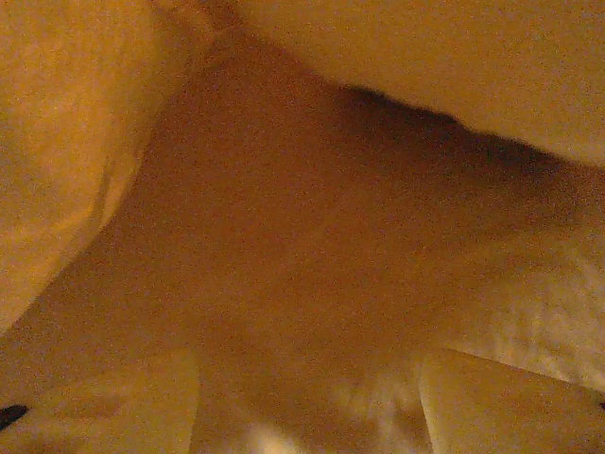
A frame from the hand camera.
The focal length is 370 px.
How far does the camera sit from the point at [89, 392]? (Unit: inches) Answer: 3 inches
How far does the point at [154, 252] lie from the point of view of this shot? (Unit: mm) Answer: 173 millimeters
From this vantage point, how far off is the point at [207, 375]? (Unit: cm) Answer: 14 centimeters
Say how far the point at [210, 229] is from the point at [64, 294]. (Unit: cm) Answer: 7 centimeters
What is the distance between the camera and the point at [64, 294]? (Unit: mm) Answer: 156 millimeters
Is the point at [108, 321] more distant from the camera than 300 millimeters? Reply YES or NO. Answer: NO
